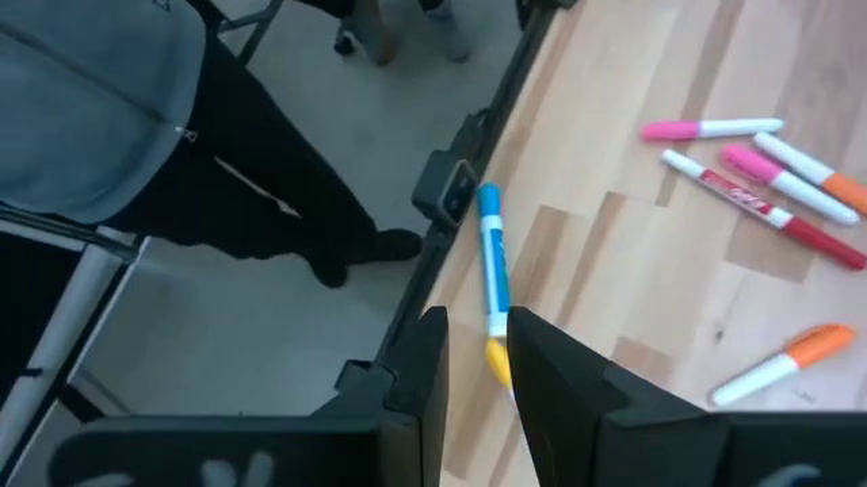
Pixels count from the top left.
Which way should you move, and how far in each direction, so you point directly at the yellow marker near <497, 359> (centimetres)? right 3.5 cm, down 13.2 cm
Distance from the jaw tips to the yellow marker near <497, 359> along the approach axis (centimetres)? 17.1 cm
